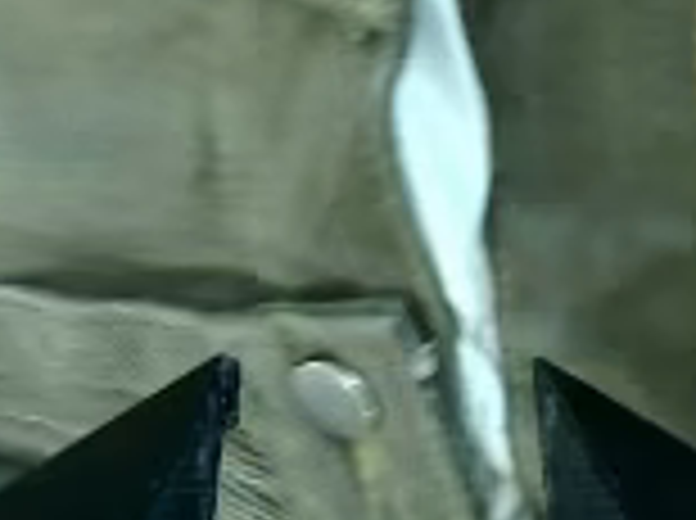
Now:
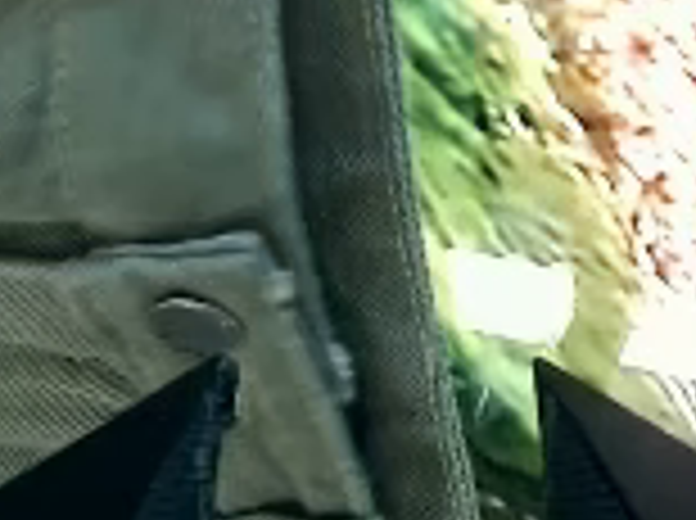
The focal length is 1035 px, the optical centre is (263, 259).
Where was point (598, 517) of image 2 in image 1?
on the gripper
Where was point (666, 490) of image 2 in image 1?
on the gripper
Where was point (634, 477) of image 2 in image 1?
on the gripper
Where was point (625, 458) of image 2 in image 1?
on the gripper
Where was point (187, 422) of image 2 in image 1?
on the gripper
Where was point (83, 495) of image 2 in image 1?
on the gripper
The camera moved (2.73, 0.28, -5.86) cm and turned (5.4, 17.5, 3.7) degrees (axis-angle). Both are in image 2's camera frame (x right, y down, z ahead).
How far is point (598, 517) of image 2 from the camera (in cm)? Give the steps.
Match in image 1: it moves with the camera, so can't triangulate
Depth: about 13.3 cm
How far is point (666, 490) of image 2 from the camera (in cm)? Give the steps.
Match in image 1: it moves with the camera, so can't triangulate
Depth: about 11.8 cm
